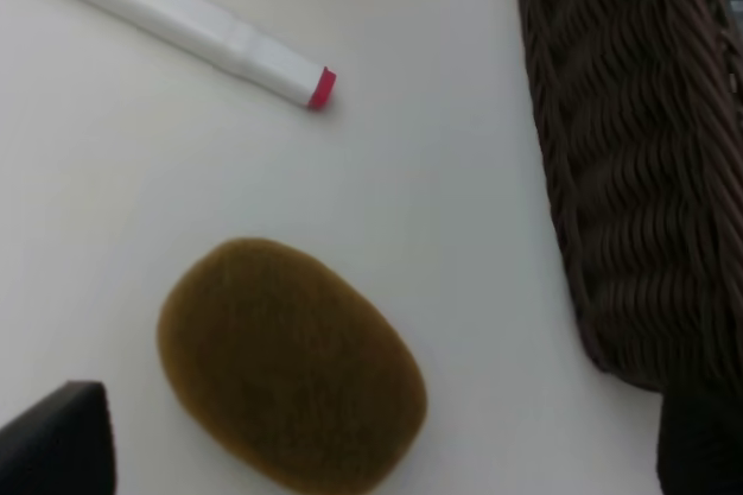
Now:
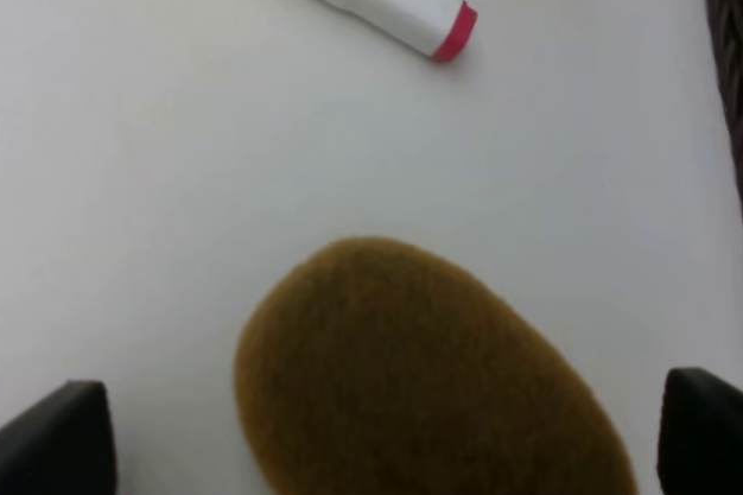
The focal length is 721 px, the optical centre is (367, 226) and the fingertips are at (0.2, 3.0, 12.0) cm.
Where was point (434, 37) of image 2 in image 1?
[305, 93]
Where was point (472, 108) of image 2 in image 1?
[339, 143]
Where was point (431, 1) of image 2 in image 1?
[301, 68]
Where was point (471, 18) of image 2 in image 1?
[331, 78]
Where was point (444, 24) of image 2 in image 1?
[311, 84]
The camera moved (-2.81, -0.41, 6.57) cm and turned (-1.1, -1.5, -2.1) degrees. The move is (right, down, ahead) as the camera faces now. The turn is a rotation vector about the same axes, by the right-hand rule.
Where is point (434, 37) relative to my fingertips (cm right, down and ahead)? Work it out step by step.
Match in image 1: (305, 93)
Lens distortion: small
Corrected for the turn = (305, 93) rotated by (1.1, 1.5, 2.1) degrees = (329, 77)
Disparity in x = 329 - 434 = -105 px
Pixels from centre = 329 - 367 = -38 px
Depth = (focal length * move right - pixels from centre * move ahead) / disparity = (721 * (-2.81) - (-38) * 6.57) / (-105) = (-2026.01 - (-249.66)) / (-105) = -1776.35 / (-105) = 16.9 cm
Right of the camera = (x - centre x) * depth / focal length = (434 - 367) * 16.9 / 721 = 1.6 cm
Down from the camera = (y - centre y) * depth / focal length = (37 - 226) * 16.9 / 721 = -4.4 cm
Offset = (right, down, depth) - fingertips = (1.6, -4.4, 16.9) - (0.2, 3.0, 12.0) = (1.4, -7.4, 4.9) cm
Would the fingertips close on that exact spot? no
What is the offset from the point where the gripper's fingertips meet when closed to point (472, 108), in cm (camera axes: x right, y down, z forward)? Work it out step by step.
Match in image 1: (339, 143)
Lens distortion: small
Corrected for the turn = (339, 143) rotated by (1.1, 1.5, 2.1) degrees = (361, 128)
Disparity in x = 361 - 472 = -111 px
Pixels from centre = 361 - 367 = -6 px
Depth = (focal length * move right - pixels from centre * move ahead) / disparity = (721 * (-2.81) - (-6) * 6.57) / (-111) = (-2026.01 - (-39.42)) / (-111) = -1986.59 / (-111) = 17.9 cm
Right of the camera = (x - centre x) * depth / focal length = (472 - 367) * 17.9 / 721 = 2.6 cm
Down from the camera = (y - centre y) * depth / focal length = (108 - 226) * 17.9 / 721 = -2.9 cm
Offset = (right, down, depth) - fingertips = (2.6, -2.9, 17.9) - (0.2, 3.0, 12.0) = (2.4, -5.9, 5.9) cm
Would the fingertips close on that exact spot? no
